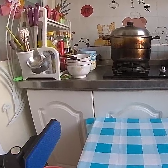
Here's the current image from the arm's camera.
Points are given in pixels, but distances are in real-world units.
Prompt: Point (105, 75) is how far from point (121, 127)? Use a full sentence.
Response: The 3D distance between point (121, 127) and point (105, 75) comes to 27.6 cm.

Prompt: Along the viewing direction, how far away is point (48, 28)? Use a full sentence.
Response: Along the camera's viewing axis, point (48, 28) is 77.9 cm out.

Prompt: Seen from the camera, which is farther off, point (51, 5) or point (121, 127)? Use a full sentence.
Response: Measured from the camera, the farther of point (51, 5) and point (121, 127) is point (51, 5).

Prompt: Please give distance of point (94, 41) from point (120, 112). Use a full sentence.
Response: The vector from point (94, 41) to point (120, 112) has a length of 68.0 cm.

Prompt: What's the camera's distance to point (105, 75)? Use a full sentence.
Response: The distance between the lens and point (105, 75) is 73.7 cm.

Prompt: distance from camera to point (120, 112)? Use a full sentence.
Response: The distance between the lens and point (120, 112) is 69.4 cm.

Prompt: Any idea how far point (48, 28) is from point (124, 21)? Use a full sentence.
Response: distance from point (48, 28) to point (124, 21) is roughly 61.9 cm

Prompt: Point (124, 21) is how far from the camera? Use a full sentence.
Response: The camera's distance to point (124, 21) comes out to 104.7 cm.

